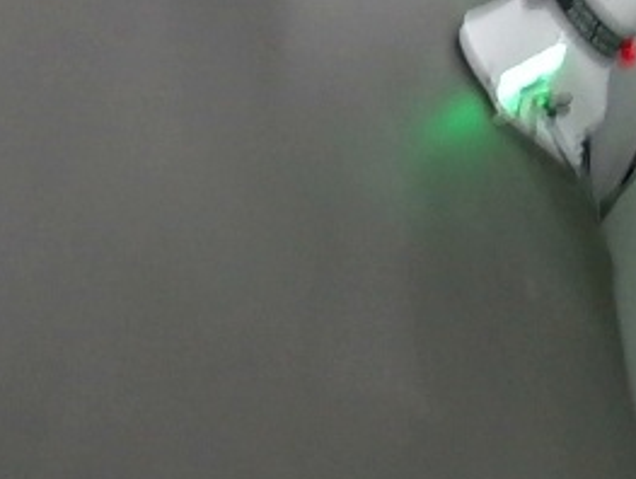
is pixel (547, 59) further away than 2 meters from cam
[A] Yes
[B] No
[B]
